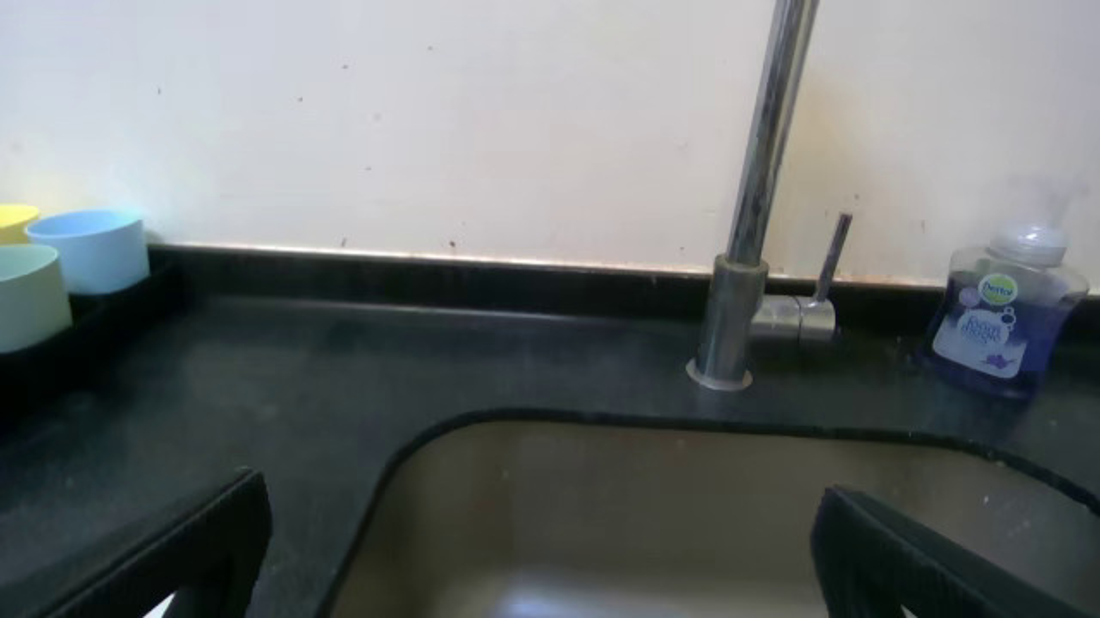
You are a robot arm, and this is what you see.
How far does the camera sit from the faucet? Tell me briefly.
15.0 inches, roughly.

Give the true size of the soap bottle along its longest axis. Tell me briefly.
around 4.7 inches

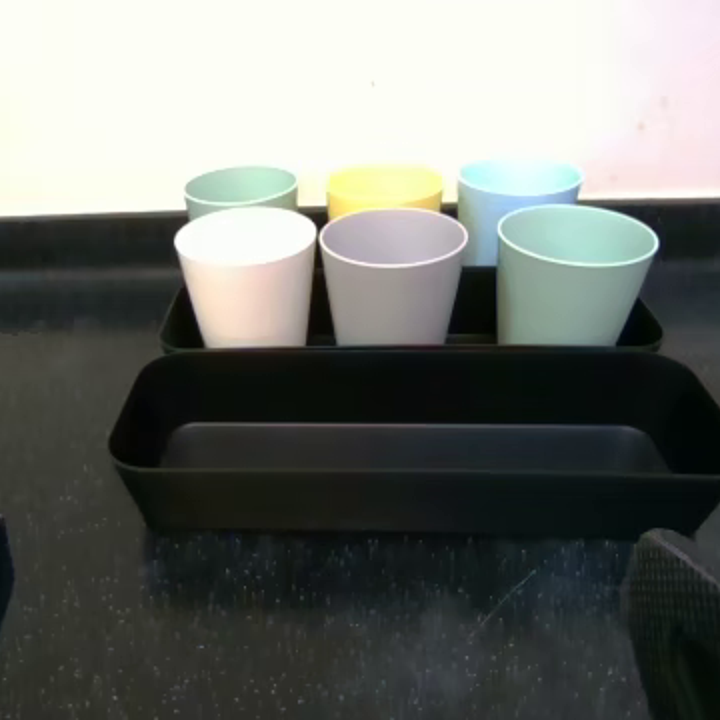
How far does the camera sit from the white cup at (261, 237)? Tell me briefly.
14.8 inches, roughly.

